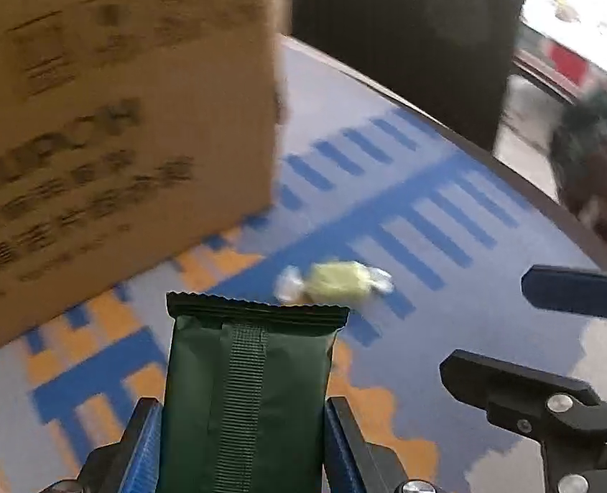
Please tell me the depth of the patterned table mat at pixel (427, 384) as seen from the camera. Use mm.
172 mm
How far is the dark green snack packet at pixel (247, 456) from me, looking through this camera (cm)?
10.4 cm
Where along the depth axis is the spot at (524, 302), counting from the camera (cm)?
20.2 cm
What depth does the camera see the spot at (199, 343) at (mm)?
118 mm
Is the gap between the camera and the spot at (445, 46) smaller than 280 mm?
Nope
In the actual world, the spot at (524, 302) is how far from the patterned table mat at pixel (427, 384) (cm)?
7.3 cm
